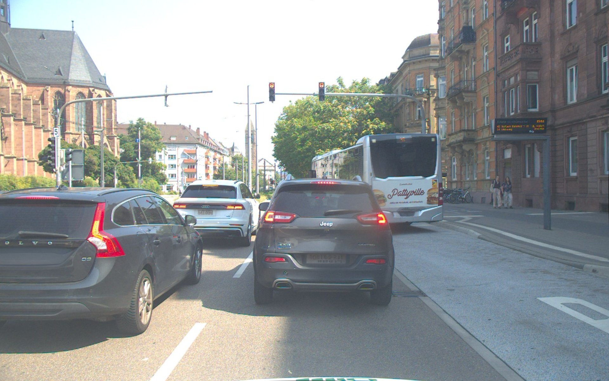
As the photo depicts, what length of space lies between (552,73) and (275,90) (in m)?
15.0

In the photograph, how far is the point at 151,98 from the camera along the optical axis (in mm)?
23145

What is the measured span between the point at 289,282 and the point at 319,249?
1.71 feet

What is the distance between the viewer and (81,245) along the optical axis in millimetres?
4644

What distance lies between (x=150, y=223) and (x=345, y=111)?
58.6 metres

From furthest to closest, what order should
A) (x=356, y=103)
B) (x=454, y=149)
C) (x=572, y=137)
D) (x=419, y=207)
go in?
1. (x=356, y=103)
2. (x=454, y=149)
3. (x=572, y=137)
4. (x=419, y=207)

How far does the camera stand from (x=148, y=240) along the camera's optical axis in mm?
5410

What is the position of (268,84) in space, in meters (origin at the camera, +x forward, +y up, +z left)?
(23.11, 4.43, 1.83)

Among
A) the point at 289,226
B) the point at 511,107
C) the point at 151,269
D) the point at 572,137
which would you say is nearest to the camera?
the point at 151,269

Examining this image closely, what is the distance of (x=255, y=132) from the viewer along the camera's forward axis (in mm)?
54648

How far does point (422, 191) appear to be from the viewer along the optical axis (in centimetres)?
1572

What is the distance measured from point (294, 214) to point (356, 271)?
39.0 inches

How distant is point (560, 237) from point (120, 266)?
39.2ft

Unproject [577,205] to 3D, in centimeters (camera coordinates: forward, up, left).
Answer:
(2506, -84, -1309)

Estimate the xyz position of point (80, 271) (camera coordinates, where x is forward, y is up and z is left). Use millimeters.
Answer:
(4606, -720, 2063)

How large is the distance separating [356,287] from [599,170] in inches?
843

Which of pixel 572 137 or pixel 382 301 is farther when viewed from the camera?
pixel 572 137

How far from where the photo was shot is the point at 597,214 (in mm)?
21163

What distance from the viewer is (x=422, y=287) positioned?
8042 millimetres

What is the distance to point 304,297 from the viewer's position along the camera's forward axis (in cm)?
600

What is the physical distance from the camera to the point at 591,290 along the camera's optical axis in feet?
23.5

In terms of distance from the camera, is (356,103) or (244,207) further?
(356,103)

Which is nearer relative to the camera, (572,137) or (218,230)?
(218,230)
